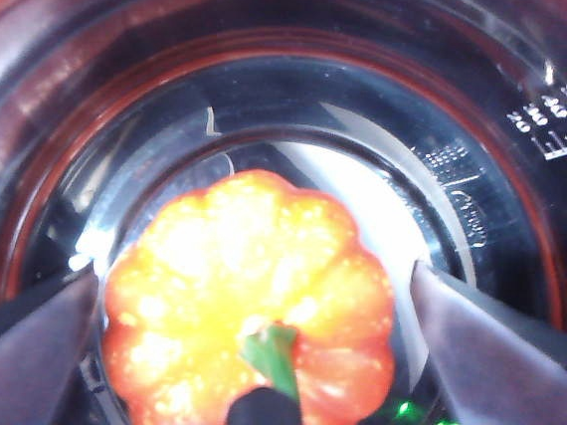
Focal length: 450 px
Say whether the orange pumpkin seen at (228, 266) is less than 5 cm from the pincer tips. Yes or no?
yes
